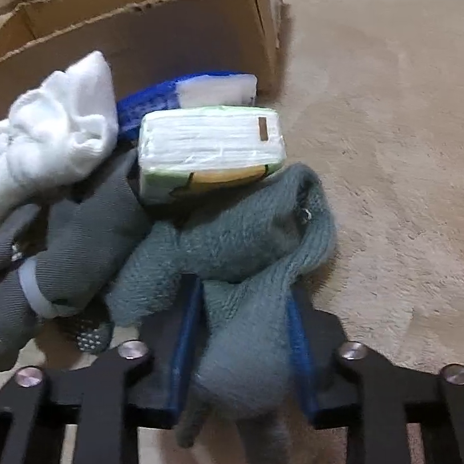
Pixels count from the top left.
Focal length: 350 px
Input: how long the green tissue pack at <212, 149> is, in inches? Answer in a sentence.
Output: At full length, the green tissue pack at <212, 149> measures close to 1.8 inches.
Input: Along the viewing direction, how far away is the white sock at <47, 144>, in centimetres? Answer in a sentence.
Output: The white sock at <47, 144> has a depth from the camera of 11.9 centimetres.
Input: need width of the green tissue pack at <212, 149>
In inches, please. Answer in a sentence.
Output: The span of the green tissue pack at <212, 149> from edge to edge is 1.1 inches.
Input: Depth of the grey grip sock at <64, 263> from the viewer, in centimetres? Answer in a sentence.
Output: The range from the camera to the grey grip sock at <64, 263> is 11.7 centimetres.
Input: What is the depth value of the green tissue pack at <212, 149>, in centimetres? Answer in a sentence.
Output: The green tissue pack at <212, 149> has a depth from the camera of 10.8 centimetres.
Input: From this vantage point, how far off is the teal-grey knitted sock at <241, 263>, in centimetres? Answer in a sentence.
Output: The camera is separated from the teal-grey knitted sock at <241, 263> by 11.4 centimetres.
